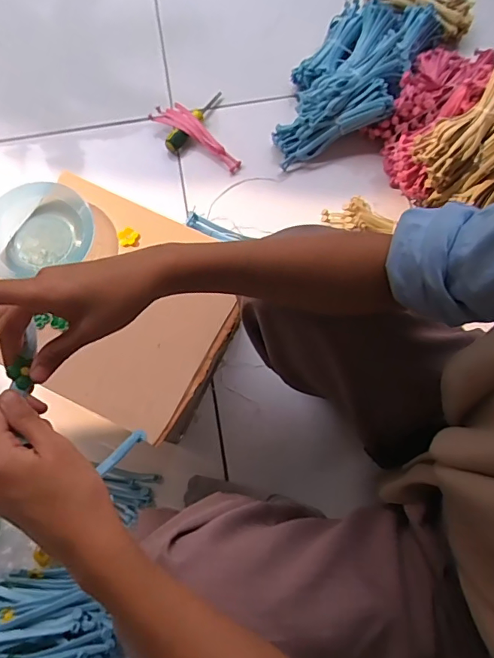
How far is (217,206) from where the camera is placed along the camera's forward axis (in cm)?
81.0

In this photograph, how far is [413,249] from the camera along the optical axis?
0.339m

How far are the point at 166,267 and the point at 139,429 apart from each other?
227 millimetres

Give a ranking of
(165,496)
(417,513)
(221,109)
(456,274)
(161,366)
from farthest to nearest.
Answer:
(221,109), (165,496), (161,366), (417,513), (456,274)

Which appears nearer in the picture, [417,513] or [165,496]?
[417,513]

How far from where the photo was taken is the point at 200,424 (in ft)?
2.356

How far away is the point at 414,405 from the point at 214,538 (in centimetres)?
22.5

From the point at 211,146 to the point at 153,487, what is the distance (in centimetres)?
59.2

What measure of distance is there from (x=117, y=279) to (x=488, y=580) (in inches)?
10.75

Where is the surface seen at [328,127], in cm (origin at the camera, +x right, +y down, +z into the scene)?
(13.8, -34.4, 79.4)

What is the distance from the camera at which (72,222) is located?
53.7cm

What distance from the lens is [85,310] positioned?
30.1 centimetres

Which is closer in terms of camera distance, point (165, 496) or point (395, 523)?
point (395, 523)

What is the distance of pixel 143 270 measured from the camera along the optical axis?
1.014 ft

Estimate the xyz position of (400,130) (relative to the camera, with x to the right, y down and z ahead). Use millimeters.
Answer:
(259, -337, 788)

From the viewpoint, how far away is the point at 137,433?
472 millimetres

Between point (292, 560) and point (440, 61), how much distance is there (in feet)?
2.825

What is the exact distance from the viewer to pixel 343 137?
31.85 inches

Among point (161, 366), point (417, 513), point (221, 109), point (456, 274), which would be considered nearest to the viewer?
point (456, 274)

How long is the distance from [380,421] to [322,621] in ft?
0.634

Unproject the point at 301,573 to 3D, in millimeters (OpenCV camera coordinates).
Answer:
(40, 183, 347)

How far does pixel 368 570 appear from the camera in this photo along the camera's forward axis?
382mm

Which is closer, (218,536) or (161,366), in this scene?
(218,536)
